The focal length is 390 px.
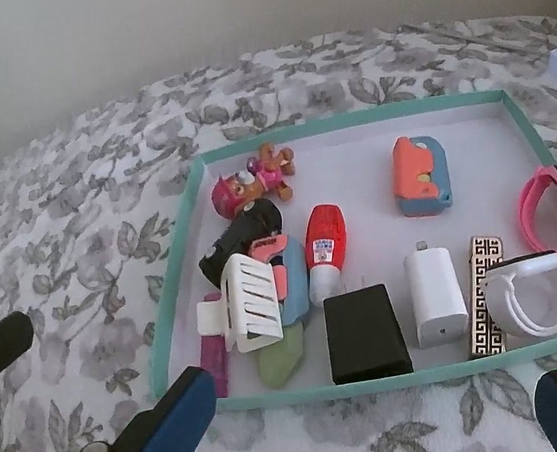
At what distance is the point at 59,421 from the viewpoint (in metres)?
0.268

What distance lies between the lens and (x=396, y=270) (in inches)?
9.57

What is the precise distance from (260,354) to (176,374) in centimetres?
6.9

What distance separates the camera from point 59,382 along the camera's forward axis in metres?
0.295

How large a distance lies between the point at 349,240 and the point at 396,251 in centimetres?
3.6

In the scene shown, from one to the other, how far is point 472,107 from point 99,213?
41.6 cm

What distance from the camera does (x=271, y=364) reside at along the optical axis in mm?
219

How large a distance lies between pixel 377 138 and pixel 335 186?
6.6 cm

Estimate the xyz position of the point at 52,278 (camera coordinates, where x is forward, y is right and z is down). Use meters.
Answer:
(0.393, -0.268, 0.053)

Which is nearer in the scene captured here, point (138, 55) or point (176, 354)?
point (176, 354)

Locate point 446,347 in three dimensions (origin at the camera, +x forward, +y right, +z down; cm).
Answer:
(19.8, 9.4, 7.0)

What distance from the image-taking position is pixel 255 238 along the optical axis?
277 millimetres

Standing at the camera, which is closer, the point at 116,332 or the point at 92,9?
the point at 116,332

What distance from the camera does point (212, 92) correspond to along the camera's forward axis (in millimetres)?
522

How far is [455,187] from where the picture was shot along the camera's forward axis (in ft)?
0.883

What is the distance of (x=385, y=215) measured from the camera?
275 mm

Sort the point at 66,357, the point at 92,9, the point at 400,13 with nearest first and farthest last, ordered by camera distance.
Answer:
1. the point at 66,357
2. the point at 400,13
3. the point at 92,9

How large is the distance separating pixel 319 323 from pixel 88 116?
68.7 centimetres

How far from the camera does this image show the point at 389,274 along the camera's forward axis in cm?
24.3

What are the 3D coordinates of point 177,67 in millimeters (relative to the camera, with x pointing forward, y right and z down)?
(653, -197, -288)

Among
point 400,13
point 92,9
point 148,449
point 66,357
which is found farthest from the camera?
point 92,9

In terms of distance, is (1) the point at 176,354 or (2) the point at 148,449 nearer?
(2) the point at 148,449

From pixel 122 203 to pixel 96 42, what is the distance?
43.5cm
